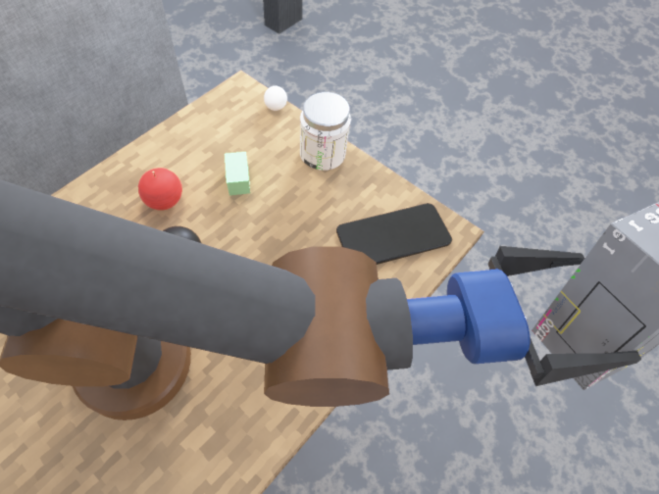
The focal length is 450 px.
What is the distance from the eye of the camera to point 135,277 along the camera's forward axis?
0.971 feet

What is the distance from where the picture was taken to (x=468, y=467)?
1389 millimetres

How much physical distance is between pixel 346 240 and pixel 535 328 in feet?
0.889

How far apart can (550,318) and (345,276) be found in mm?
231

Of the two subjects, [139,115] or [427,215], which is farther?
[139,115]

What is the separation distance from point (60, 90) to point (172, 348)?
0.618m

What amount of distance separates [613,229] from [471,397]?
4.133ft

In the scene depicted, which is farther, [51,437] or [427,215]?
[427,215]

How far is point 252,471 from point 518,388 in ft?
4.117

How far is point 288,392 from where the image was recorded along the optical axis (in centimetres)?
37.5

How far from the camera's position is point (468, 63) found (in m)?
2.363

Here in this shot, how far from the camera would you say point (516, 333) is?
0.383 metres

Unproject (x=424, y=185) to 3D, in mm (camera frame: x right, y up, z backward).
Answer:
(396, 258, -1933)

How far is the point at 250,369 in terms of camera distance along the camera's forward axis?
0.563 meters

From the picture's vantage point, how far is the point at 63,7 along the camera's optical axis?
752 mm

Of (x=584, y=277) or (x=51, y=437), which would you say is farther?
(x=51, y=437)

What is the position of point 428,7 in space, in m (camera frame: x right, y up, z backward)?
(0.553, 1.357, -2.597)

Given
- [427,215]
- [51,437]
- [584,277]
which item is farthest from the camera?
[427,215]

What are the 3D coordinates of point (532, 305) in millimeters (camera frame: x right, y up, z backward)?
(727, -211, -1683)

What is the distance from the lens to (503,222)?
6.108 feet

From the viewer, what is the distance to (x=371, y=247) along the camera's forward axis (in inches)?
25.87

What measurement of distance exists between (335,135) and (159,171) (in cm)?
26.4

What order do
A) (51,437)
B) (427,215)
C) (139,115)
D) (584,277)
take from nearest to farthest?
1. (584,277)
2. (51,437)
3. (427,215)
4. (139,115)
